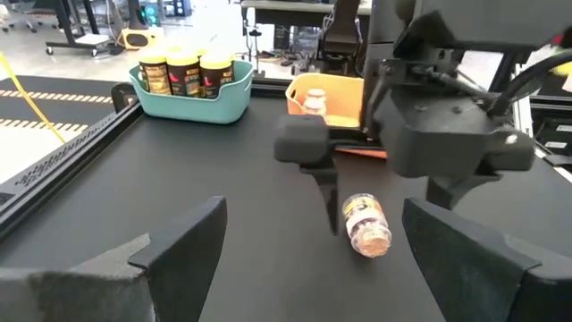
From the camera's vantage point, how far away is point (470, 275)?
0.075 metres

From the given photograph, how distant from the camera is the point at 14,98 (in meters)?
2.465

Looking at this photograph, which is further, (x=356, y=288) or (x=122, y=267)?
(x=356, y=288)

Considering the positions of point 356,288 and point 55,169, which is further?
point 55,169

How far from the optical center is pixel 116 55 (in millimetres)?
3596

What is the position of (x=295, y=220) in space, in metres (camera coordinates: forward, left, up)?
(0.339, -0.008, -0.066)

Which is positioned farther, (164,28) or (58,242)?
(164,28)

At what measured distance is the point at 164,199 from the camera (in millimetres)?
356

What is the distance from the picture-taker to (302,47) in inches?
136.88

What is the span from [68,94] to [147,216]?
2975 millimetres

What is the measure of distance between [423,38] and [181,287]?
0.154 m

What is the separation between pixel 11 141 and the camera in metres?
1.931

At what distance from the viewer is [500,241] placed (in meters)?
0.072

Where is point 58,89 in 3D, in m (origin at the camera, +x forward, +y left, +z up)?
(2.645, 2.124, 0.682)

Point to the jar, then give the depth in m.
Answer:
(366, 226), 0.277 m

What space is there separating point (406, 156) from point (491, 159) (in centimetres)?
8.6

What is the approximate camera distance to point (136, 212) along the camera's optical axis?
1.097 feet

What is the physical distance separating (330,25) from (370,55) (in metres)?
0.382
